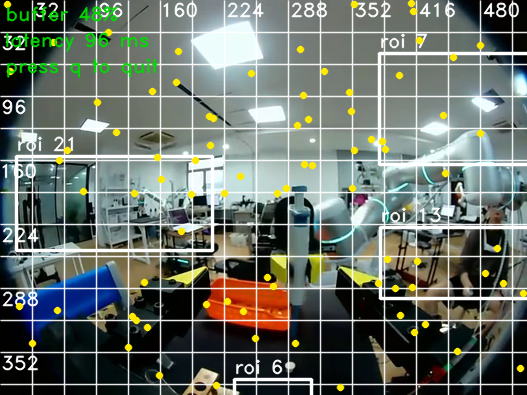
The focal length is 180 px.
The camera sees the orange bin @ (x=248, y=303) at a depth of 0.6 meters.
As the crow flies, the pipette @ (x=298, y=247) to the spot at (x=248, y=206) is 4.5 meters.
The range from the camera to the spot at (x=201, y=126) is 3.2 meters.
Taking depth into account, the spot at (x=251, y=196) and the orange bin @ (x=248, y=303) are 5.0 meters apart.
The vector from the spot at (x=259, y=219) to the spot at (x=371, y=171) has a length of 1.7 meters.
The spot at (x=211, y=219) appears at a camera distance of 2.4 meters.
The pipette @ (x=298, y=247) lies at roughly 0.2 meters from the camera.
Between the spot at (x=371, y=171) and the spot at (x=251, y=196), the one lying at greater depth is the spot at (x=251, y=196).
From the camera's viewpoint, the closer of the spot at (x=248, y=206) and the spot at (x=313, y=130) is the spot at (x=313, y=130).
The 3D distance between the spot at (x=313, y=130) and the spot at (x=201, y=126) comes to 2.4 meters.
